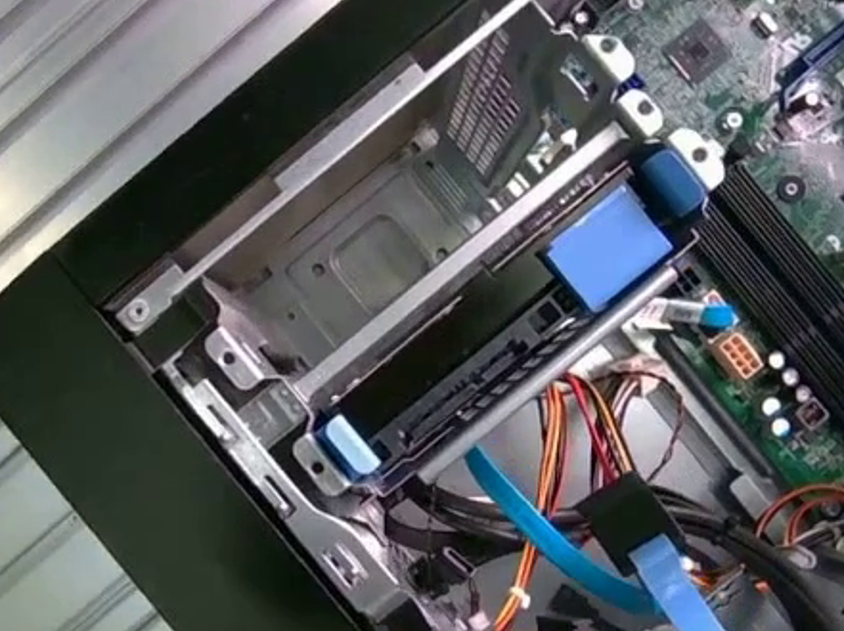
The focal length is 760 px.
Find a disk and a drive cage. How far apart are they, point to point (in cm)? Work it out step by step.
Disk: at (500, 377), depth ~ 20.2 cm
Drive cage: at (385, 264), depth ~ 34.7 cm
Offset in the image plane ~ 5.9 cm
Depth offset = 34.7 - 20.2 = 14.5 cm
Total distance = sqrt(offset in the image plane**2 + depth offset**2) = sqrt(5.9**2 + 14.5**2) = 15.7 cm
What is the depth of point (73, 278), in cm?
18.1
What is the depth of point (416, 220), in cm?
34.7
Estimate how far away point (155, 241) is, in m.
0.180
